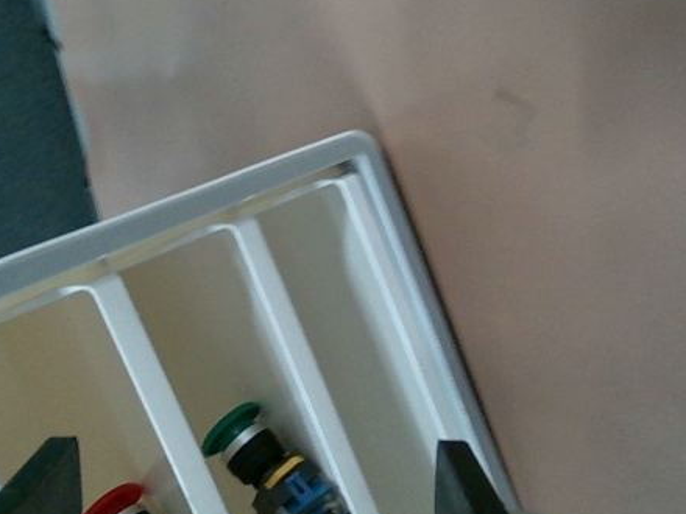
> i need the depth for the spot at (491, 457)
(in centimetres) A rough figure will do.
33 cm
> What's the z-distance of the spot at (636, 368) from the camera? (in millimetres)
257 mm
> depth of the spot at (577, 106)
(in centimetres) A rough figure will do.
24 cm
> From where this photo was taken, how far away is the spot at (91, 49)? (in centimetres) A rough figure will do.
53 cm
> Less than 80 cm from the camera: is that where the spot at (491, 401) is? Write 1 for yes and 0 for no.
1
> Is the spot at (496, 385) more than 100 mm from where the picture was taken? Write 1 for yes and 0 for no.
1
